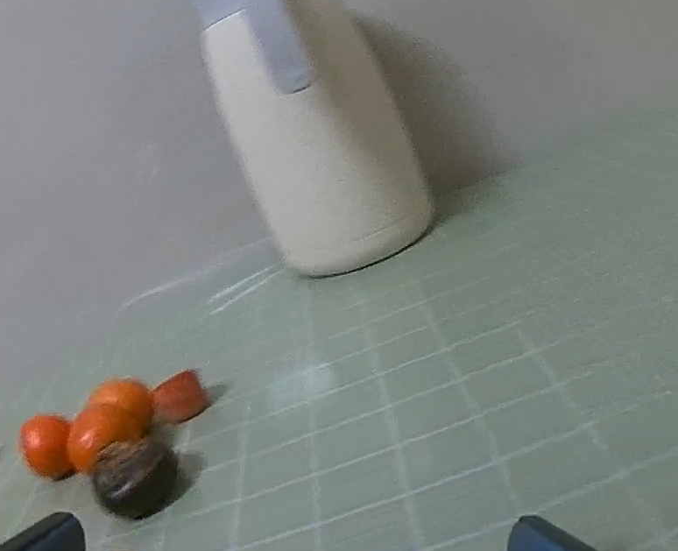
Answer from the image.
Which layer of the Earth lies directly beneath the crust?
The mantle
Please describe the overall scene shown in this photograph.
The photograph shows a tilted view of a pale green surface with a grid of light lines, set against a plain greyish wall. A tall cream vessel with a grey handle stands near the wall, and a small cluster of orange, red and dark brown objects lies at the lower left. Two dark gripper tips are visible along the bottom edge.
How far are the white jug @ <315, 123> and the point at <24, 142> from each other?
It's about 31.9 cm.
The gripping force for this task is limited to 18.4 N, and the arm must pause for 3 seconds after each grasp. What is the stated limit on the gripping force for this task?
The gripping force is limited to 18.4 N.
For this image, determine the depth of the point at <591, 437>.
That's 22.3 cm.
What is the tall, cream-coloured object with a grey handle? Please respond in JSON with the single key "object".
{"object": "thermos jug"}
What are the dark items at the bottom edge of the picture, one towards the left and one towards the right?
The gripper's fingertips
